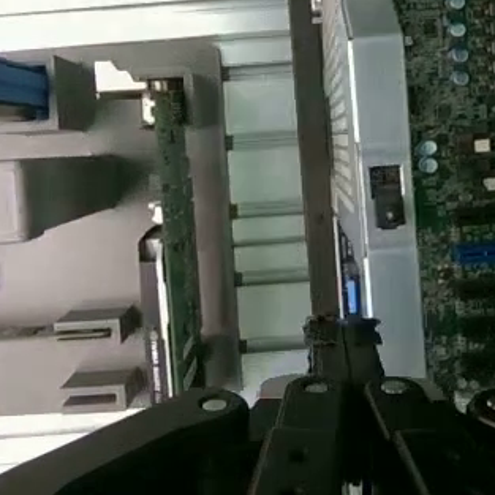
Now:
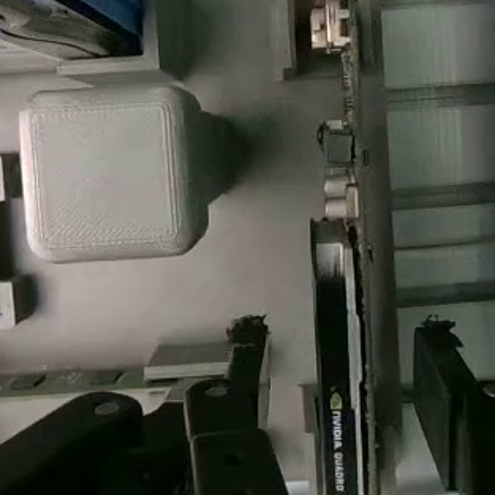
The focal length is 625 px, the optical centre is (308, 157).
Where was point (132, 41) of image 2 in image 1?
[43, 110]
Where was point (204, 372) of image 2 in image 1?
[93, 326]
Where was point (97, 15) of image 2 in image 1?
[11, 103]
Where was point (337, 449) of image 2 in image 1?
[155, 365]
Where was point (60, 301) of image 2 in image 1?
[3, 280]
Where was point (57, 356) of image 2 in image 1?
[1, 318]
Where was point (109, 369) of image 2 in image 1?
[35, 326]
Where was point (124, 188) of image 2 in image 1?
out of view
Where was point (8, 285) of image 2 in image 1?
out of view
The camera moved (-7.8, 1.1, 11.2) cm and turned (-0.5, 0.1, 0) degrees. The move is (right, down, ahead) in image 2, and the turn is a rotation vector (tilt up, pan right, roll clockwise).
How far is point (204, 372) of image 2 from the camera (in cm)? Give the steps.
In image 1: (93, 326)
Lens distortion: small
Corrected for the turn = (93, 326) rotated by (0.5, -0.1, 0) degrees = (92, 320)
Disparity in x = 92 - 204 = -112 px
Pixels from centre = 92 - 308 = -216 px
Depth = (focal length * move right - pixels from centre * move ahead) / disparity = (625 * (-7.8) - (-216) * 11.2) / (-112) = (-4875 - (-2419.2)) / (-112) = -2455.8 / (-112) = 21.9 cm
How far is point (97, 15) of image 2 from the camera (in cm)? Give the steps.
In image 1: (11, 103)
Lens distortion: small
Corrected for the turn = (11, 103) rotated by (0.5, -0.1, 0) degrees = (9, 97)
Disparity in x = 9 - 97 = -88 px
Pixels from centre = 9 - 308 = -299 px
Depth = (focal length * move right - pixels from centre * move ahead) / disparity = (625 * (-7.8) - (-299) * 11.2) / (-88) = (-4875 - (-3348.8)) / (-88) = -1526.2 / (-88) = 17.3 cm
